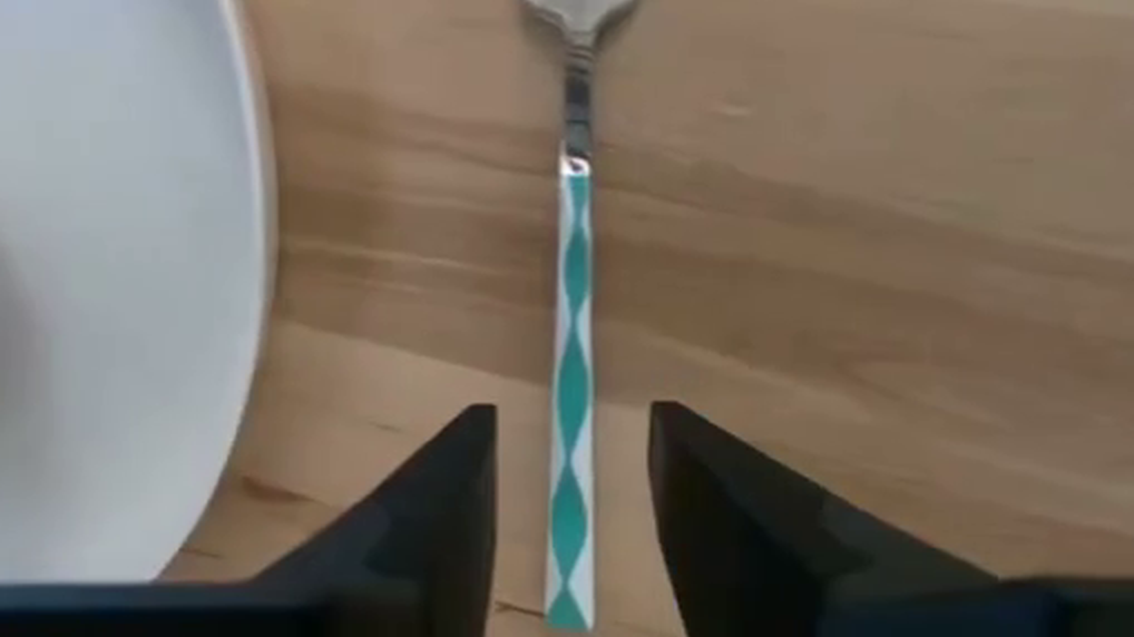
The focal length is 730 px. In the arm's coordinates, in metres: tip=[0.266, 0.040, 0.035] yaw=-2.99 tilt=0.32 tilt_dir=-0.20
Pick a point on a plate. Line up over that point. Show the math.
Plate: at (99, 197)
Going straight down, the gripper lands at: (631, 339)
Error right in the image ≈ -0.133 m
Error up in the image ≈ 0.027 m
Image right, in the arm's axes = (cos(yaw), sin(yaw)) = (cos(-2.99), sin(-2.99)) = (-0.989, -0.151)
Image up, in the arm's axes = (-sin(yaw), cos(yaw)) = (0.151, -0.989)
Move = error right × image right + error up × image up = -0.133 × (-0.989, -0.151) + 0.027 × (0.151, -0.989) = (0.136, -0.007) m
Target = tip + move = (0.266, 0.040) + (0.136, -0.007) = (0.402, 0.033) m
Length of the move = √(0.136² + (-0.007)²) = 0.136 m
Lined up to begin with (within 0.02 m)? 0.136 ≥ 0.02, so no
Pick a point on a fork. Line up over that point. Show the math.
Fork: at (569, 241)
Going straight down, the gripper lands at: (631, 339)
Error right in the image ≈ -0.014 m
Error up in the image ≈ 0.021 m
Image right, in the arm's axes = (cos(yaw), sin(yaw)) = (cos(-2.99), sin(-2.99)) = (-0.989, -0.151)
Image up, in the arm's axes = (-sin(yaw), cos(yaw)) = (0.151, -0.989)
Move = error right × image right + error up × image up = -0.014 × (-0.989, -0.151) + 0.021 × (0.151, -0.989) = (0.017, -0.019) m
Target = tip + move = (0.266, 0.040) + (0.017, -0.019) = (0.283, 0.021) m
Length of the move = √(0.017² + (-0.019)²) = 0.025 m
Lined up to begin with (within 0.02 m)? 0.025 ≥ 0.02, so no
